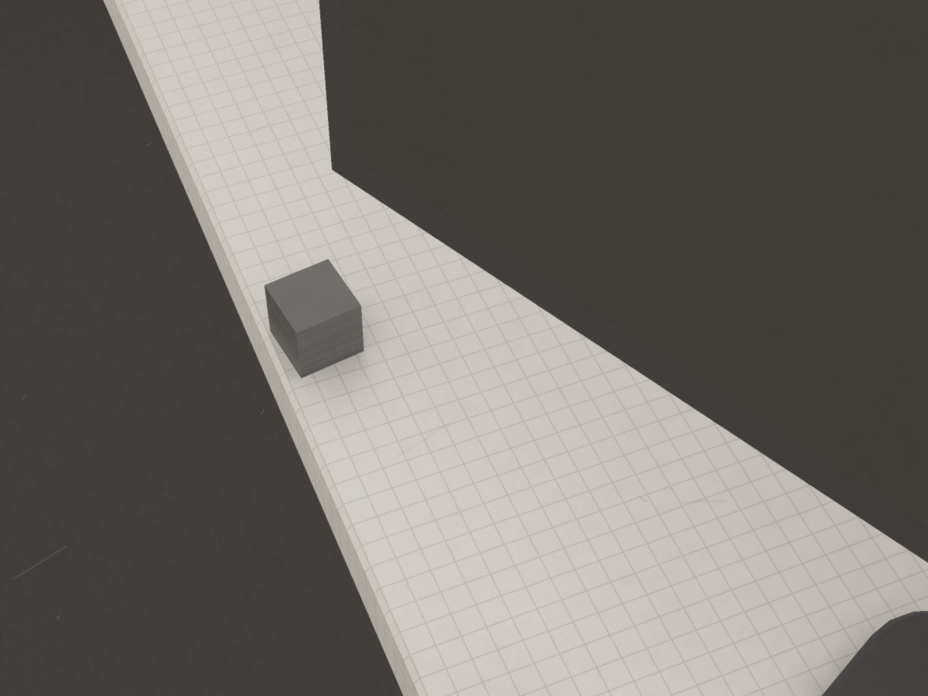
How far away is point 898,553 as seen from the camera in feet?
1.702

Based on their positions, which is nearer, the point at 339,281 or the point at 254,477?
the point at 339,281

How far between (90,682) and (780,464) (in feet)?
3.279

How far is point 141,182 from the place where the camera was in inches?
62.94

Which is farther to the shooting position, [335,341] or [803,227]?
[335,341]

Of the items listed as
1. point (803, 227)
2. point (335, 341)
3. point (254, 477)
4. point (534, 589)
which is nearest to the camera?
point (803, 227)

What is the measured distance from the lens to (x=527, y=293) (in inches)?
15.19

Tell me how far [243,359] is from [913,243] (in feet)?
3.951

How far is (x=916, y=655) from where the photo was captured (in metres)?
0.485

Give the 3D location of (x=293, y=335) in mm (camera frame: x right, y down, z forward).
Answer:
(-56, -4, 546)

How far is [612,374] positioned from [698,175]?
0.247 meters

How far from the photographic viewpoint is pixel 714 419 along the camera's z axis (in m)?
0.365

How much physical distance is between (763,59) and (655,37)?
0.024 meters

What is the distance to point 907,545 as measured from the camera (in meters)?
0.344

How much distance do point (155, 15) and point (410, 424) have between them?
231 mm

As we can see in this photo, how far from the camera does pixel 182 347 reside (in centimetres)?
147.2

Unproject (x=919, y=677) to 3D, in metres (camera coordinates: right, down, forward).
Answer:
(0.131, 0.094, 0.481)

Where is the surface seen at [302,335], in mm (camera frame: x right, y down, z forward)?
(-52, -4, 544)

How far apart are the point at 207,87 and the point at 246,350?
2.728ft

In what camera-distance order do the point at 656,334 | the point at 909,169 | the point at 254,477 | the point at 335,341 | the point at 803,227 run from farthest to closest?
1. the point at 254,477
2. the point at 335,341
3. the point at 656,334
4. the point at 803,227
5. the point at 909,169

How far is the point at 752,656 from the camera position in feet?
1.626

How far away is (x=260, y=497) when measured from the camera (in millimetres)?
1373
